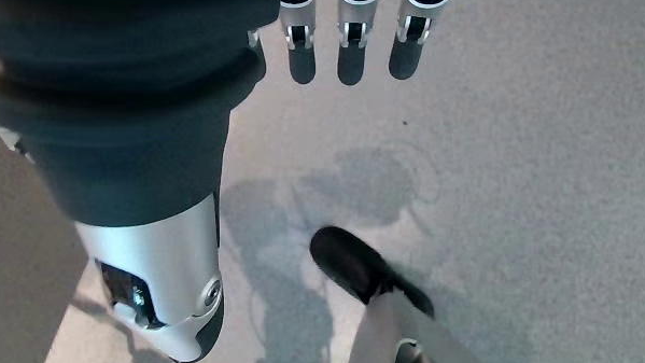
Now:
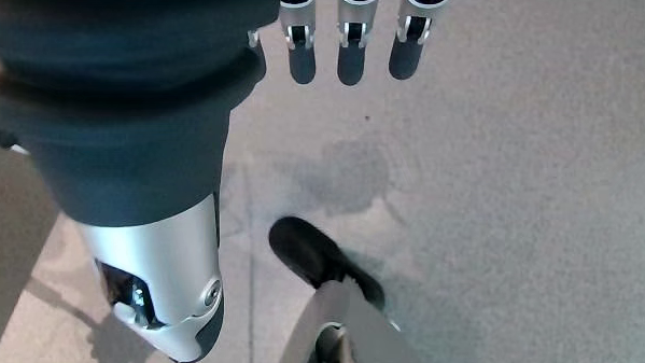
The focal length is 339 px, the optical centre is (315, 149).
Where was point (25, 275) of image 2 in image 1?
[71, 290]
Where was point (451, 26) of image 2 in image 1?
[489, 26]
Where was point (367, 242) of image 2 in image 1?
[411, 252]
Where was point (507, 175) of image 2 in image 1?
[559, 178]
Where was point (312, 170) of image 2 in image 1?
[351, 179]
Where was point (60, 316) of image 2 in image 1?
[105, 330]
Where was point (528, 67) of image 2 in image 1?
[574, 64]
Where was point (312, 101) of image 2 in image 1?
[348, 109]
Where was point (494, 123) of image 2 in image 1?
[541, 124]
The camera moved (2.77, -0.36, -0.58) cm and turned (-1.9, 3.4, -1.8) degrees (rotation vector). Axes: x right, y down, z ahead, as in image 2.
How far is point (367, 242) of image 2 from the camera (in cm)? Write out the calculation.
Match in image 1: (411, 252)
Lens distortion: small
Without the rotation = (411, 252) rotated by (1.9, -3.4, 1.8) degrees = (386, 241)
Disparity in x = 386 - 367 = 19 px
Pixels from centre = 386 - 315 = 71 px
Depth = (focal length * move right - pixels from centre * move ahead) / disparity = (339 * 2.77 - 71 * (-0.58)) / 19 = (939.03 - (-41.18)) / 19 = 980.21 / 19 = 51.6 cm
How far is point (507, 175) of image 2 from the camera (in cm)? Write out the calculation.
Match in image 1: (559, 178)
Lens distortion: small
Without the rotation = (559, 178) rotated by (1.9, -3.4, 1.8) degrees = (528, 173)
Disparity in x = 528 - 507 = 21 px
Pixels from centre = 528 - 315 = 213 px
Depth = (focal length * move right - pixels from centre * move ahead) / disparity = (339 * 2.77 - 213 * (-0.58)) / 21 = (939.03 - (-123.54)) / 21 = 1062.57 / 21 = 50.6 cm
